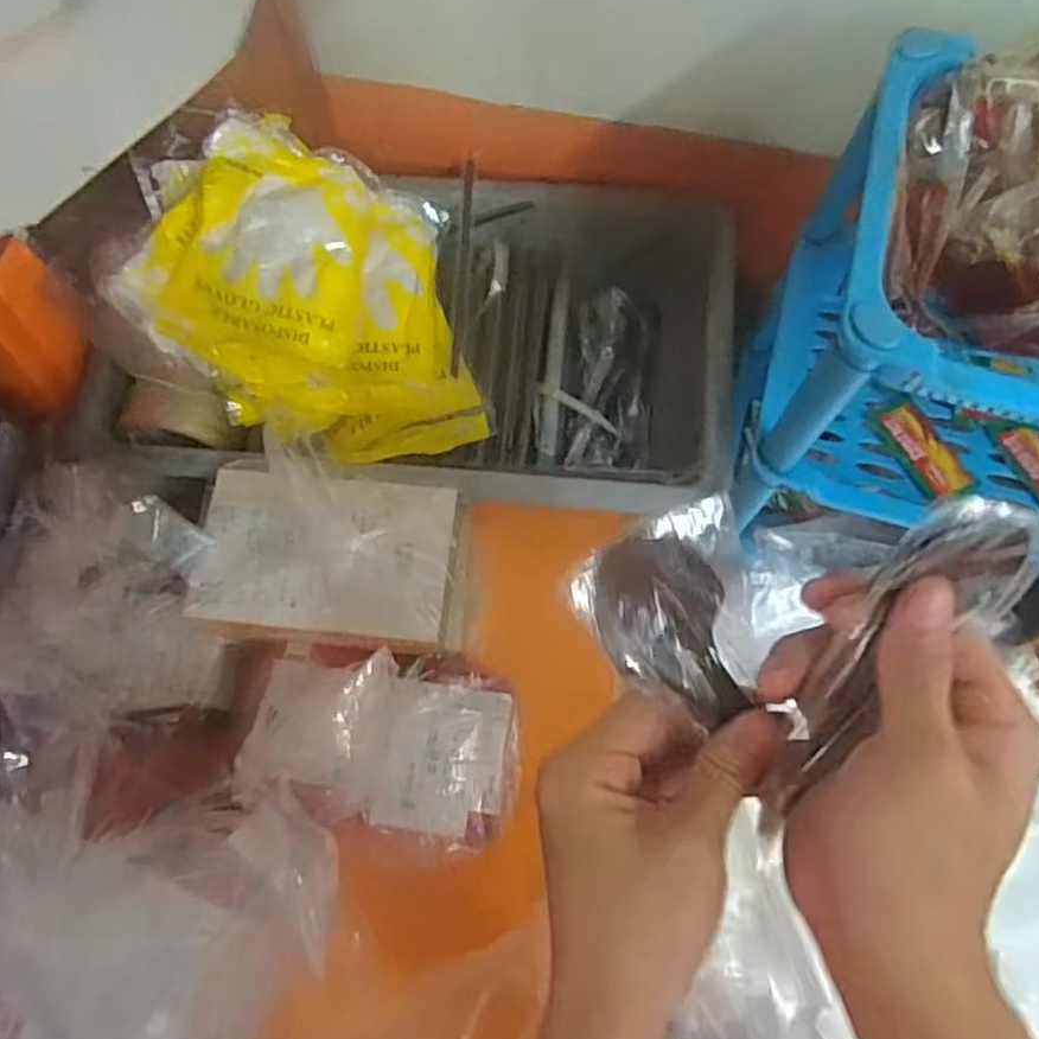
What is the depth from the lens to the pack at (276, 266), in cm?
63.1
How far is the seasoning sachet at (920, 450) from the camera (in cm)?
51.6
